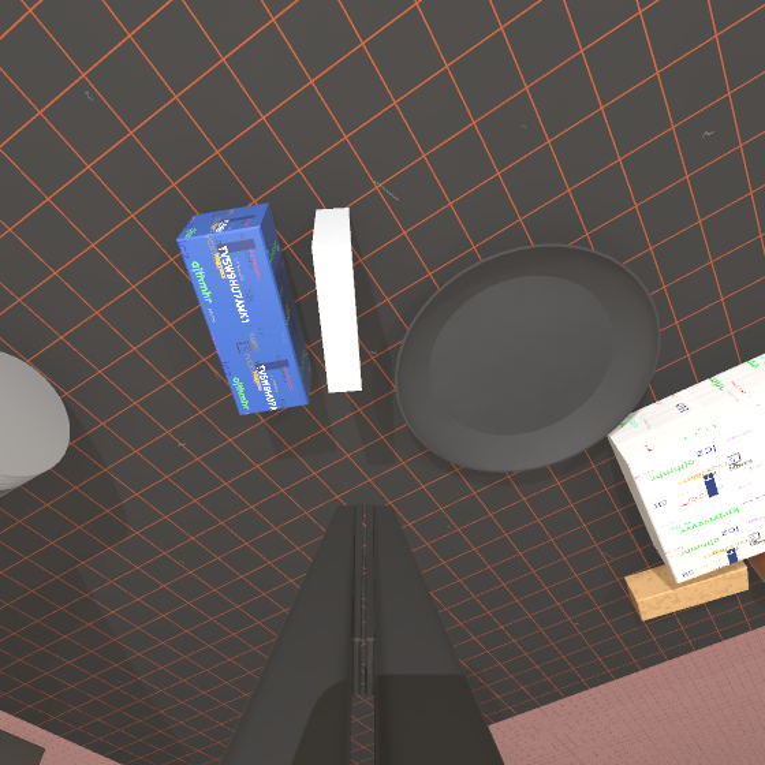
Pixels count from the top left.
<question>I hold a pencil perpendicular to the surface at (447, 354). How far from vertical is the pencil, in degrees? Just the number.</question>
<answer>0</answer>
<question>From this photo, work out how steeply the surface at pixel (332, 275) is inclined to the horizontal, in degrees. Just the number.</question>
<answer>0</answer>
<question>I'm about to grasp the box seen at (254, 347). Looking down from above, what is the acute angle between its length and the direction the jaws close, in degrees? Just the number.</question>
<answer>80</answer>
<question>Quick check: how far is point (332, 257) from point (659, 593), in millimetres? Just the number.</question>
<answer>337</answer>
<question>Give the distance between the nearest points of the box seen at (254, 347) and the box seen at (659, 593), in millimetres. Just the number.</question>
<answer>285</answer>
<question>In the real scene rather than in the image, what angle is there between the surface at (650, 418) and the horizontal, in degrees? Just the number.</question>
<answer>90</answer>
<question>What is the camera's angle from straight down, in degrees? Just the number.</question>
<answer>33</answer>
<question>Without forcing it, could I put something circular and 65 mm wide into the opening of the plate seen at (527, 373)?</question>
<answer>yes</answer>
